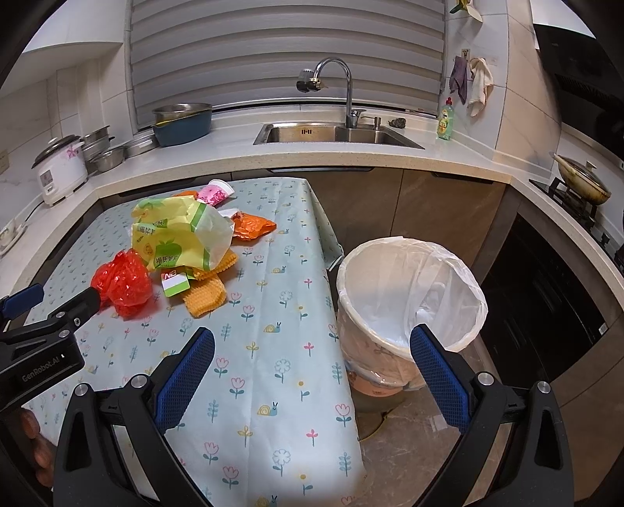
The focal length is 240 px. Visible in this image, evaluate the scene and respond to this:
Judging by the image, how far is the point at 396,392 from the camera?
1.453 ft

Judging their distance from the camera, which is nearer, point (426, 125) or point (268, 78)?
point (268, 78)

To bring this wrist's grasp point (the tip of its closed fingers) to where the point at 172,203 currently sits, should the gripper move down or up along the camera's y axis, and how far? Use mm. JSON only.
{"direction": "up", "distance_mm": 113}

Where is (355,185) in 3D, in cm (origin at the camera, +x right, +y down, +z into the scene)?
(12.2, -22.8, 68.2)

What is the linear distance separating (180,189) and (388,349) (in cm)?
65.1

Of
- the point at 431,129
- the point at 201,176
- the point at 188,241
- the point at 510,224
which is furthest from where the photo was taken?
the point at 431,129

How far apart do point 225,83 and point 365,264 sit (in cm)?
109.2

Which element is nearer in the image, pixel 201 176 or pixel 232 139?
pixel 201 176

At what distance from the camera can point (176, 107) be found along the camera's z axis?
790 millimetres

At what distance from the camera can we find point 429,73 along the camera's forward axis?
2.906 ft

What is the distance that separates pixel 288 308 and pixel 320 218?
438mm

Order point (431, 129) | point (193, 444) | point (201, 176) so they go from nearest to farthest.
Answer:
point (193, 444) < point (201, 176) < point (431, 129)

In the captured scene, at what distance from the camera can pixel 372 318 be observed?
533 millimetres

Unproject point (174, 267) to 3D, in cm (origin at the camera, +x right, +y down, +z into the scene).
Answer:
(-19.8, 0.7, 30.4)

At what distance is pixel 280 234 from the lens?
0.414 meters

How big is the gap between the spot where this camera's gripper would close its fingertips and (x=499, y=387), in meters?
0.097

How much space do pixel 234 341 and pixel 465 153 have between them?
1.017 m

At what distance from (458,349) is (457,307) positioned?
5.76 inches

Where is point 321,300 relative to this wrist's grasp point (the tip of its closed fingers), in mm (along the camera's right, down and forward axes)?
(9, 12, 177)

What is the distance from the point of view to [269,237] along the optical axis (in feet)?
1.337

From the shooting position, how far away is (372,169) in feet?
2.112

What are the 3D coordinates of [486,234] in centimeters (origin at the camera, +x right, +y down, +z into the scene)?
(76.9, -12.4, 87.3)

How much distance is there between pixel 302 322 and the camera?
280 mm

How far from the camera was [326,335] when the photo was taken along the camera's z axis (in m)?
0.267

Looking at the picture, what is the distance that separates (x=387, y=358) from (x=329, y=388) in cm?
12.2

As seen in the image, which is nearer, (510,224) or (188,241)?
(188,241)

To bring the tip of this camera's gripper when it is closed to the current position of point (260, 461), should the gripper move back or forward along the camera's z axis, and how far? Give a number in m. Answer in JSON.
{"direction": "forward", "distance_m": 0.030}
